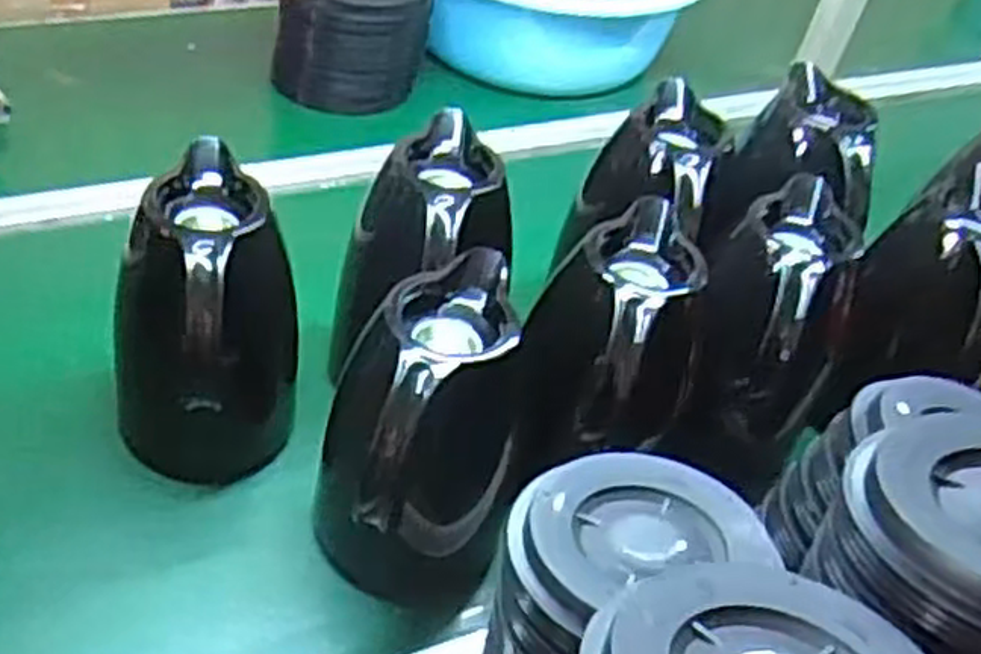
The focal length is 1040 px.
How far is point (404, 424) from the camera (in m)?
0.59
